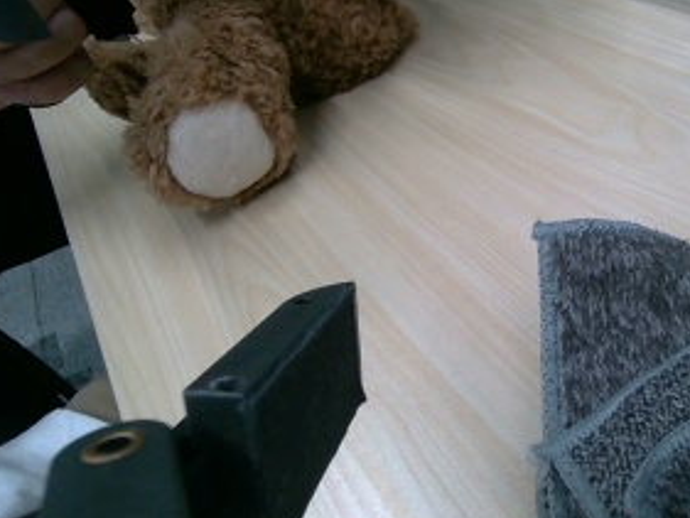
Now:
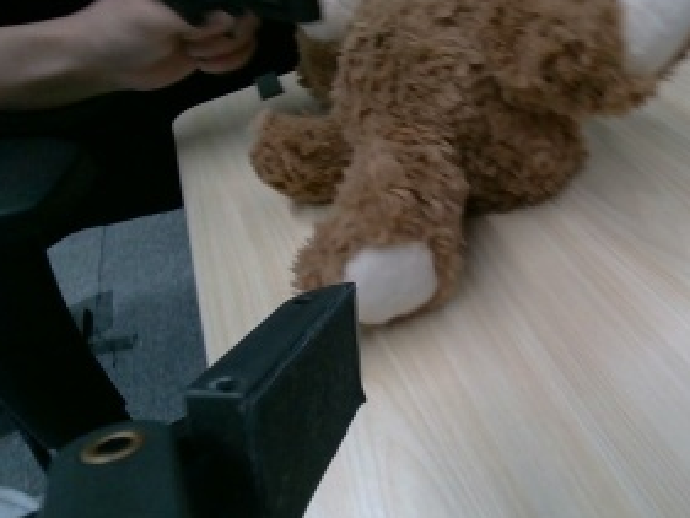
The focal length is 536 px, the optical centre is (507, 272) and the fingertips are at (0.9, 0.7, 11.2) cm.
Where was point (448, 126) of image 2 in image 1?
[252, 1]
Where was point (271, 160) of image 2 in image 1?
[105, 84]
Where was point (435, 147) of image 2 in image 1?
[240, 19]
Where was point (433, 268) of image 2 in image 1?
[261, 129]
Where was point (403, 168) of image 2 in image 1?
[204, 34]
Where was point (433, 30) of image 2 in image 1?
out of view
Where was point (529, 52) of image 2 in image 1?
out of view
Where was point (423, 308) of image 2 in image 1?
[270, 175]
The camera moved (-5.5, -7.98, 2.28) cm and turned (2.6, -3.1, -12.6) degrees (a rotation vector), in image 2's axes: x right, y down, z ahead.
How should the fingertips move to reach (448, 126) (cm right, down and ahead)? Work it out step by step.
Same point in image 1: (252, 1)
Lens distortion: small
Without the rotation = (252, 1) rotated by (-2.6, 3.1, 12.6) degrees = (351, -8)
Parallax in y = -8 - 126 = -134 px
Pixels from centre = -8 - 272 = -280 px
Depth = (focal length * move down - pixels from centre * move ahead) / parallax = (536 * (-7.98) - (-280) * 2.28) / (-134) = (-4277.28 - (-638.4)) / (-134) = -3638.88 / (-134) = 27.2 cm
Right of the camera = (x - centre x) * depth / focal length = (448 - 507) * 27.2 / 536 = -3.0 cm
Down from the camera = (y - centre y) * depth / focal length = (126 - 272) * 27.2 / 536 = -7.4 cm
Offset = (right, down, depth) - fingertips = (-3.0, -7.4, 27.2) - (0.9, 0.7, 11.2) = (-3.9, -8.1, 16.0) cm
Between the fingers? no
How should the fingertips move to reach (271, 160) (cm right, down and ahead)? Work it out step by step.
Same point in image 1: (105, 84)
Lens distortion: small
Without the rotation = (105, 84) rotated by (-2.6, 3.1, 12.6) degrees = (200, 42)
Parallax in y = 42 - 160 = -118 px
Pixels from centre = 42 - 272 = -230 px
Depth = (focal length * move down - pixels from centre * move ahead) / parallax = (536 * (-7.98) - (-230) * 2.28) / (-118) = (-4277.28 - (-524.4)) / (-118) = -3752.88 / (-118) = 31.8 cm
Right of the camera ~ -14.2 cm
Down from the camera ~ -6.7 cm
Offset = (right, down, depth) - fingertips = (-14.2, -6.7, 31.8) - (0.9, 0.7, 11.2) = (-15.1, -7.4, 20.6) cm
Between the fingers? no
